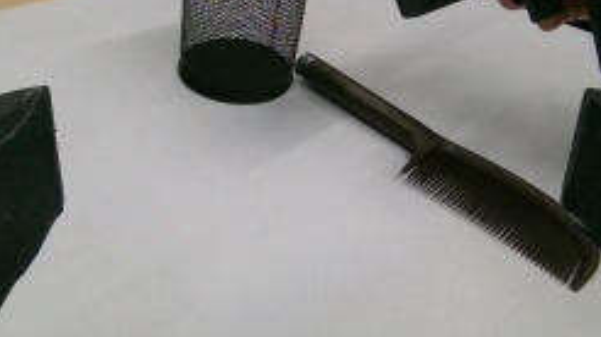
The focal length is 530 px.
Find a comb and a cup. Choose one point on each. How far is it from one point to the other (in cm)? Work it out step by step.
Comb: at (470, 169), depth ≈ 32.0 cm
Cup: at (247, 8), depth ≈ 31.8 cm
Offset across the image ≈ 16.5 cm
Depth offset = 32.0 - 31.8 = 0.2 cm
Total distance = √(offset across the image² + depth offset²) = √(16.5² + 0.2²) = 16.5 cm
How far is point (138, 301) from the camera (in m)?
0.224
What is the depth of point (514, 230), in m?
0.289
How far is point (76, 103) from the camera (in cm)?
33.3
